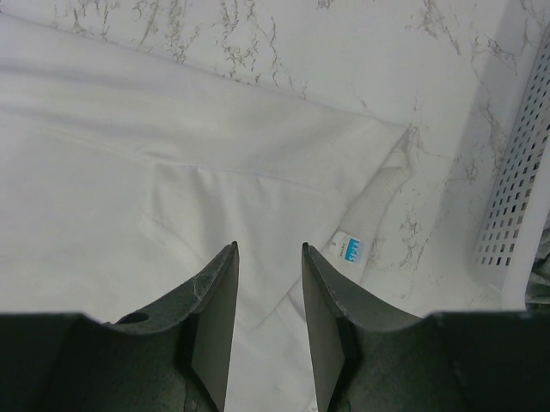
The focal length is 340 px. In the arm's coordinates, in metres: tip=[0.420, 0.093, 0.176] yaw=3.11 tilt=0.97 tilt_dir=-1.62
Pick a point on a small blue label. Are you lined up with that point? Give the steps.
Small blue label: at (352, 252)
Where the gripper would land if lowered vertically: (265, 247)
Gap right in the picture ≈ 0.080 m
Gap up in the picture ≈ -0.004 m
Picture right, in the arm's axes = (cos(yaw), sin(yaw)) = (cos(3.11), sin(3.11)) = (-1.000, 0.032)
Picture up, in the arm's axes = (-sin(yaw), cos(yaw)) = (-0.032, -1.000)
Move = gap right × picture right + gap up × picture up = 0.080 × (-1.000, 0.032) + (-0.004) × (-0.032, -1.000) = (-0.080, 0.007) m
Goal = tip + move = (0.420, 0.093) + (-0.080, 0.007) = (0.340, 0.100) m
Distance to move = √((-0.080)² + 0.007²) = 0.080 m
Lined up (within 0.02 m)? 0.080 ≥ 0.02, so no
